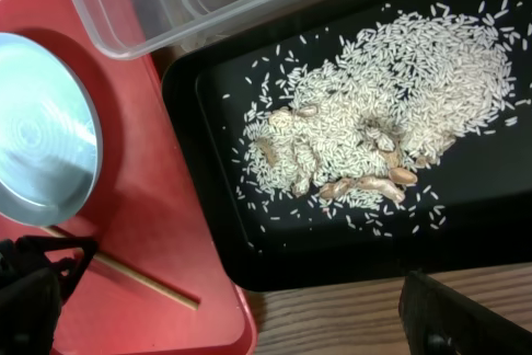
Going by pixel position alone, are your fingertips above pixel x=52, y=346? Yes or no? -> yes
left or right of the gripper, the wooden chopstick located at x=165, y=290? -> left
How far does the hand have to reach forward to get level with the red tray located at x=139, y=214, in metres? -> 0.212
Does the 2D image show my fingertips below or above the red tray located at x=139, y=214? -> below
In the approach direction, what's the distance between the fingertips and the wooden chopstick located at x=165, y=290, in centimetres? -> 19.2
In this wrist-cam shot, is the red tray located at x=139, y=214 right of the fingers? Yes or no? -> no
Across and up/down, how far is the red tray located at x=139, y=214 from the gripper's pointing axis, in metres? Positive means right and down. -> [-0.087, 0.118]
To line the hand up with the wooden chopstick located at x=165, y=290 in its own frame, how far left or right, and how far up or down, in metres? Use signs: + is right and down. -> [-0.065, 0.195]
